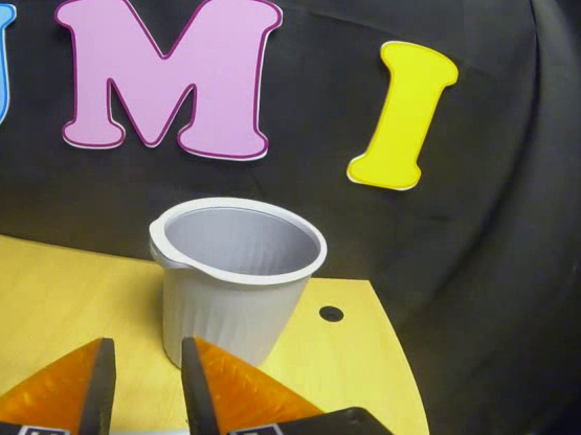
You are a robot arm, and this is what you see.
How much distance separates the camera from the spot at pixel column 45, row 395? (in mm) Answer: 76 millimeters
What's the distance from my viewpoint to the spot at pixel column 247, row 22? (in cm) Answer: 43.3 centimeters
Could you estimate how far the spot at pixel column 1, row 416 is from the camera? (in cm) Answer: 5.6 centimeters
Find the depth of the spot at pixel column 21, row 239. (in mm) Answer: 582 millimeters
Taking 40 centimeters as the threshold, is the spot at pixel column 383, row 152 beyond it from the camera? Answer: yes
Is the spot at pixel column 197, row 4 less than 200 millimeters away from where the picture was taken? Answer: no
